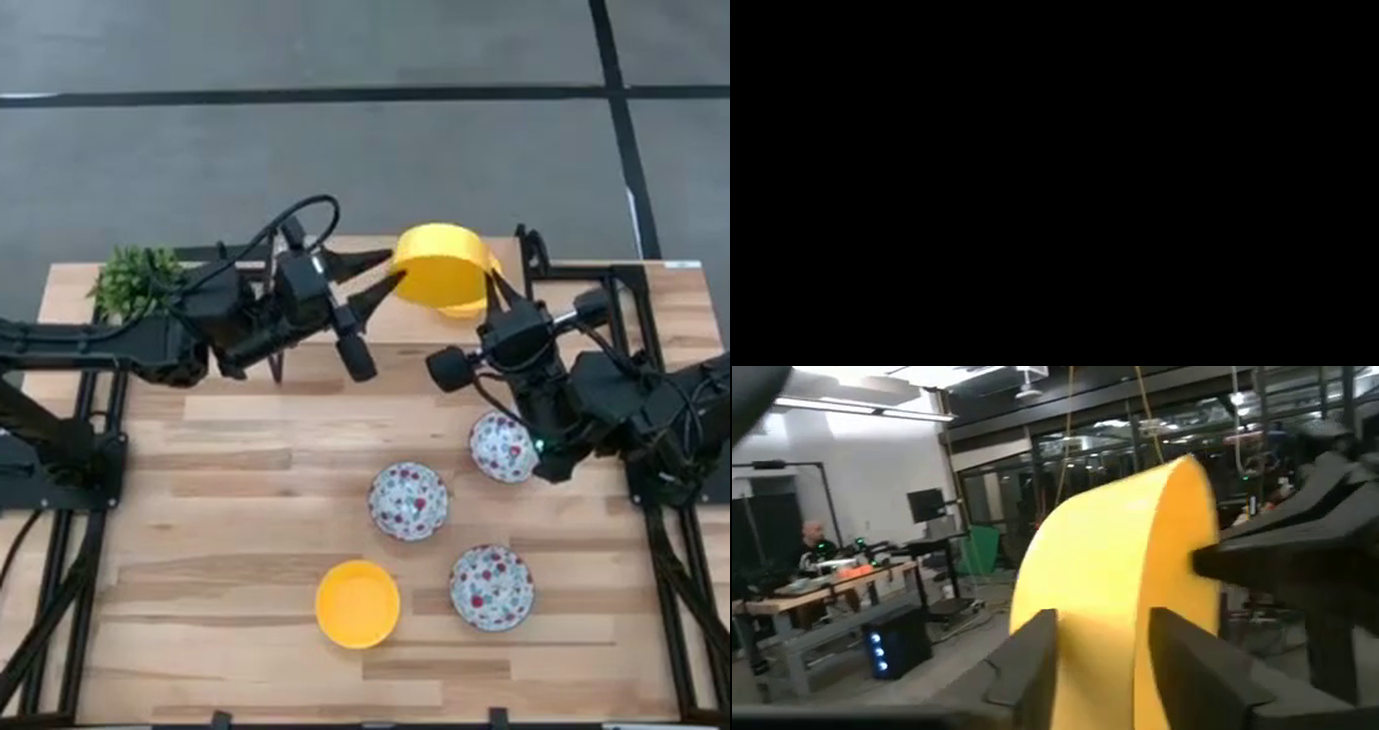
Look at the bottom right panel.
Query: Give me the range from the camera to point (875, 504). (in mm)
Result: 4805mm
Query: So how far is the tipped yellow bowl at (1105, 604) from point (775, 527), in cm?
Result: 518.5cm
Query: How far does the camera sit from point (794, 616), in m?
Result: 2.978m
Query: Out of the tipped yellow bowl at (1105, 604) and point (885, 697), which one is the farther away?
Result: point (885, 697)
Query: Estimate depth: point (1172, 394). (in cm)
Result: 459.2cm
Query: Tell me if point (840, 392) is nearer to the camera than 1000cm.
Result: yes
